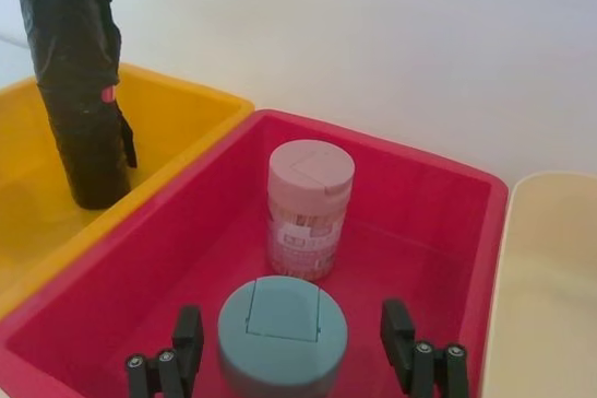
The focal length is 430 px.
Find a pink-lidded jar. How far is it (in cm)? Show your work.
Pixel: (308, 208)
Edge pixels: (268, 203), (345, 214)
Apparent size = sqrt((345 - 268)^2 + (214 - 203)^2) = 78 px
Real size ≈ 4.6 cm
Distance = focal length * real size / apparent size = 430 * 4.6 / 78 = 25.4 cm
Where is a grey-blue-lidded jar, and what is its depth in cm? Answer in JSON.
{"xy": [282, 331], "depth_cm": 16.0}
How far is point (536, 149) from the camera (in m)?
0.328
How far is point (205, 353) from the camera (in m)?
0.244
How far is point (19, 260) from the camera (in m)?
0.290
